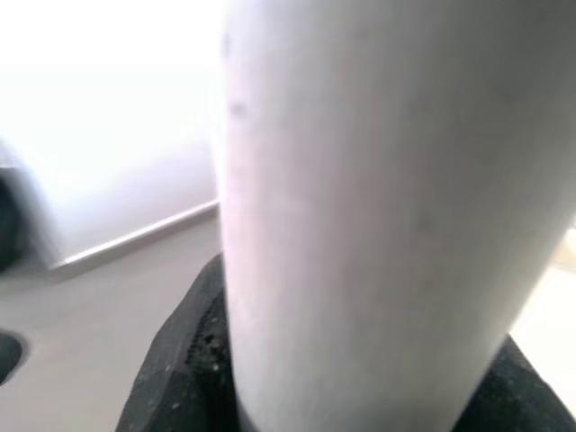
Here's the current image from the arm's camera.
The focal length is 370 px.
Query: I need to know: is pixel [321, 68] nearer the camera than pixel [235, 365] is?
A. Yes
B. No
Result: A. Yes
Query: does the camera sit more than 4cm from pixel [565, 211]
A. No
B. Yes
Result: B. Yes
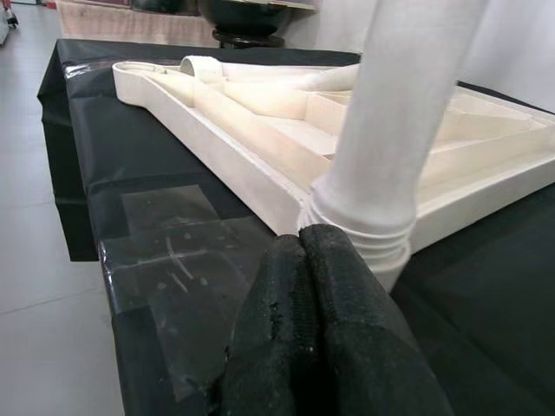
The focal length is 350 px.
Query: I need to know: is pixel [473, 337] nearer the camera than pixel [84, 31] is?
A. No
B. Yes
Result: B. Yes
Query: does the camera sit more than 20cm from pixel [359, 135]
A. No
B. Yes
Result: A. No
